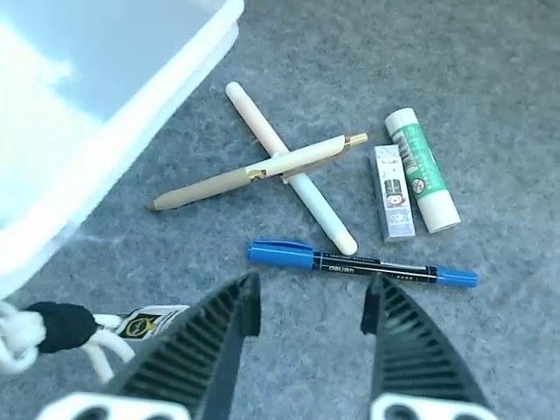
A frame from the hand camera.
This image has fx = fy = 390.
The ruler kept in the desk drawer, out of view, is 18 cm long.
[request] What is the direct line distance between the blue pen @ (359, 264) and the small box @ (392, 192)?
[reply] approx 4.9 cm
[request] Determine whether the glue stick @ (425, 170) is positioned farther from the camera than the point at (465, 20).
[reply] Nope.
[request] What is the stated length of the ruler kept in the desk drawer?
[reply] The ruler in the desk drawer is 18 cm long.
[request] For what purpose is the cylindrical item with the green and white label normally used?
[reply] Gluing paper together
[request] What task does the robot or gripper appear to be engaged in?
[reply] Picking up stationery items
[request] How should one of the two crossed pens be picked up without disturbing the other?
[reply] Lift the upper pen first
